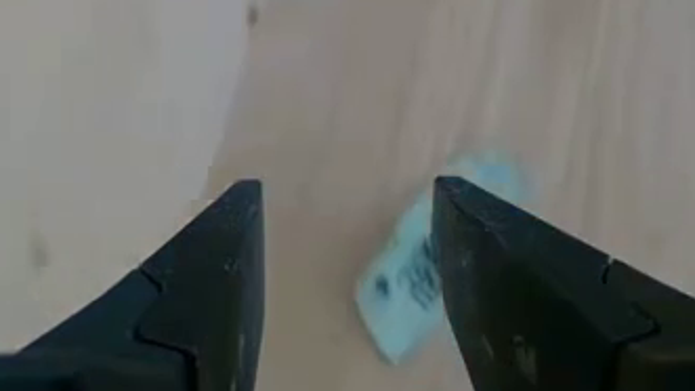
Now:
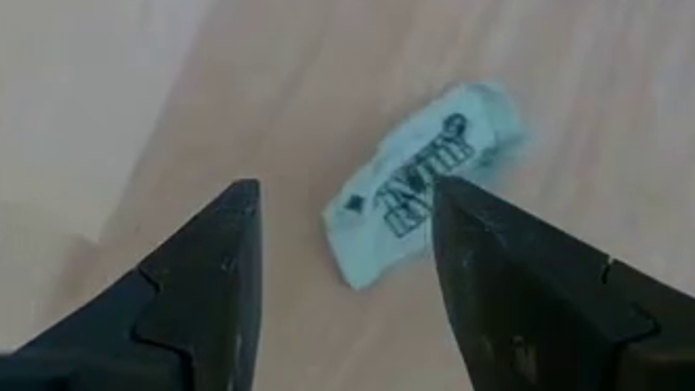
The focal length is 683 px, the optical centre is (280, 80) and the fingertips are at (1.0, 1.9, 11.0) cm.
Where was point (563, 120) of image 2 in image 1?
[561, 172]
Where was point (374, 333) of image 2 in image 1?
out of view
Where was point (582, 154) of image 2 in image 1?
[583, 200]
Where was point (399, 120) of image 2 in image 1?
[412, 198]
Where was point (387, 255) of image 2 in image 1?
[416, 327]
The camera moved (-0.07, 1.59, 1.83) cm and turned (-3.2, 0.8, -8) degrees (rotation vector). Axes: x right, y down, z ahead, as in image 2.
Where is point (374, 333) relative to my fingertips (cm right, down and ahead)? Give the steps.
Match in image 1: out of view, so can't triangulate
Depth ≈ 16.1 cm
Right of the camera = (x - centre x) * depth / focal length = (374 - 280) * 16.1 / 683 = 2.2 cm
Down from the camera = (y - centre y) * depth / focal length = (333 - 80) * 16.1 / 683 = 6.0 cm
From the fingertips = (right, down, depth) - fingertips = (2.2, 6.0, 16.1) - (1.0, 1.9, 11.0) = (1.2, 4.1, 5.1) cm
Between the fingers? no
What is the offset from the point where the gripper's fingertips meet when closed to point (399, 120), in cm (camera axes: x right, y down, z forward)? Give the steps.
Match in image 1: (412, 198)
Lens distortion: small
Corrected for the turn = (412, 198) rotated by (3.2, -0.8, 8) degrees = (386, 175)
Parallax in y = 175 - 120 = 55 px
Pixels from centre = 175 - 80 = 95 px
Depth = (focal length * move down - pixels from centre * move ahead) / parallax = (683 * 1.59 - 95 * 1.83) / 55 = (1085.97 - 173.85) / 55 = 912.12 / 55 = 16.6 cm
Right of the camera = (x - centre x) * depth / focal length = (399 - 280) * 16.6 / 683 = 2.9 cm
Down from the camera = (y - centre y) * depth / focal length = (120 - 80) * 16.6 / 683 = 1.0 cm
From the fingertips = (right, down, depth) - fingertips = (2.9, 1.0, 16.6) - (1.0, 1.9, 11.0) = (1.9, -0.9, 5.6) cm
Between the fingers? no
